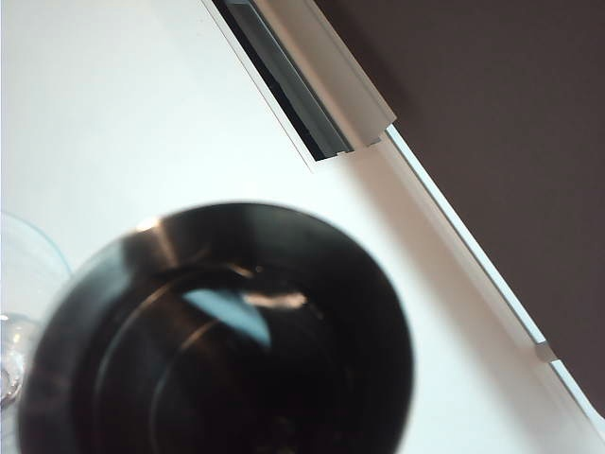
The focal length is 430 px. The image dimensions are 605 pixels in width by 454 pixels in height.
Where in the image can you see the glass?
(25, 283)

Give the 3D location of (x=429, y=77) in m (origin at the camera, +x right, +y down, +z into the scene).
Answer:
(0.138, -0.169, 0.491)

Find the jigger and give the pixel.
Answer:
(227, 331)

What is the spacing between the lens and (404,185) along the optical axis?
54.5 centimetres

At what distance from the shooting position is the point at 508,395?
45.4 centimetres

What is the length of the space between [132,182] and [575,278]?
0.441 meters

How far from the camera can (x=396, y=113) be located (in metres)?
0.543

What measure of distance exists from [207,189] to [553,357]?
427 millimetres

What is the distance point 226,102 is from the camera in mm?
473

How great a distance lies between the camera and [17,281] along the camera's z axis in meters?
0.298

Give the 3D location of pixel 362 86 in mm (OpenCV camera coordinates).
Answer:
(67, -170, 528)

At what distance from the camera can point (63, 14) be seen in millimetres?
430

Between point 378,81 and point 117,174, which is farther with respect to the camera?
point 378,81

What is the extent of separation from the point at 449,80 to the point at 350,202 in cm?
17.2

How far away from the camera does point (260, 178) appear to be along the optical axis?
443 millimetres

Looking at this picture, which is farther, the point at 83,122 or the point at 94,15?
the point at 94,15

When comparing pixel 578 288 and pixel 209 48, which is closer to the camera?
pixel 578 288

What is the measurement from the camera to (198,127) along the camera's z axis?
0.438m

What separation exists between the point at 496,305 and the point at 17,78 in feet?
1.786
